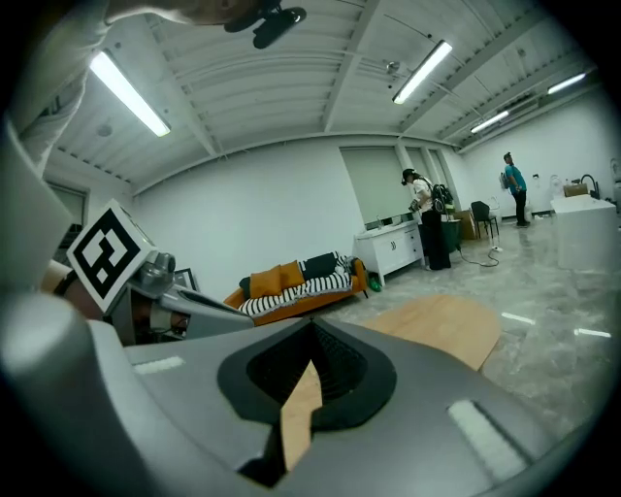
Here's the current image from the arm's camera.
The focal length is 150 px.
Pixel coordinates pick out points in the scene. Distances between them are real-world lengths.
A straight line from the point at [297, 169] to the point at [195, 287] would be 2.41 m long.
Seen from the camera, the point at [337, 157] lies at a depth of 2.34 m.
From the viewpoint of this photo, the point at [260, 252] is 2.08 m away.
Of the point at [195, 287] and the point at [253, 164], the one with the larger depth is the point at [253, 164].
From the lens, the point at [297, 169] is about 2.21 m away.
The picture puts the point at [349, 221] at a depth of 2.33 m.
